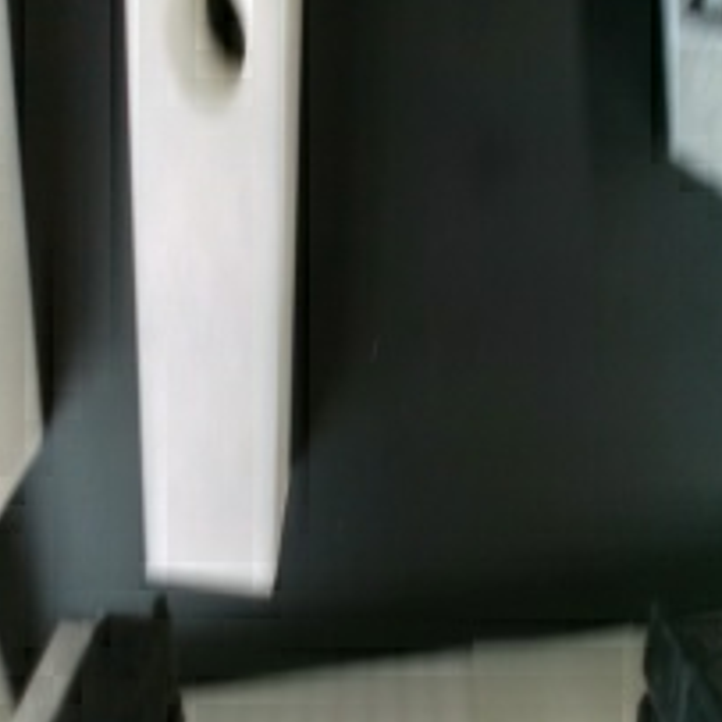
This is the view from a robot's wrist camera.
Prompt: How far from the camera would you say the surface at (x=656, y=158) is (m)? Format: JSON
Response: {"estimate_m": 0.145}

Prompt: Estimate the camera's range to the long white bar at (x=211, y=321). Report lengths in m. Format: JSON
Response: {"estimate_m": 0.124}

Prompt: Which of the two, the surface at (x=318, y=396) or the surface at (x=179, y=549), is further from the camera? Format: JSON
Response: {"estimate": "surface at (x=318, y=396)"}

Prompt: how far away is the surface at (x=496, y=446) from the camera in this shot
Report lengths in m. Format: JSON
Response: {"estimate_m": 0.165}

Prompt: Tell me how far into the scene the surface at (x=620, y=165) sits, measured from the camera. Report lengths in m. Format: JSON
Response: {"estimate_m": 0.146}

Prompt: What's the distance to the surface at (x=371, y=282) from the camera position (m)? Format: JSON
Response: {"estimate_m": 0.154}

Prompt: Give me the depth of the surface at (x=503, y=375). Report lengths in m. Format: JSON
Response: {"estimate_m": 0.160}

